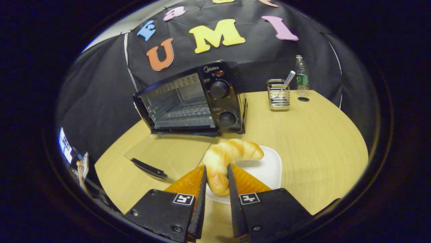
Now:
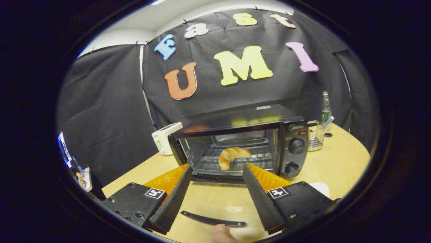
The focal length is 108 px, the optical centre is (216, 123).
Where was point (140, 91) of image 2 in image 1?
[126, 70]
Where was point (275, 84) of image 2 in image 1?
[248, 49]
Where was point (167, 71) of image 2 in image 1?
[148, 49]
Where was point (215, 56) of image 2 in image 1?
[190, 31]
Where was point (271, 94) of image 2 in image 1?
[243, 58]
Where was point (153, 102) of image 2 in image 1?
[137, 76]
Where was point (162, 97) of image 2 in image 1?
[145, 70]
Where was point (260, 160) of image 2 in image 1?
[209, 114]
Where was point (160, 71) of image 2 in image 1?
[142, 50]
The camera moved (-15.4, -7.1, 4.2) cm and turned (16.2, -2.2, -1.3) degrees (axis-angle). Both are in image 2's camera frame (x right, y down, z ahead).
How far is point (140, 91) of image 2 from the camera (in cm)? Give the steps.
Match in image 1: (126, 70)
Lens distortion: too large to triangulate
Estimated depth ~ 87.8 cm
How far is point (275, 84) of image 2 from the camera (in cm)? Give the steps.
Match in image 1: (248, 49)
Lens distortion: too large to triangulate
Estimated depth ~ 58.8 cm
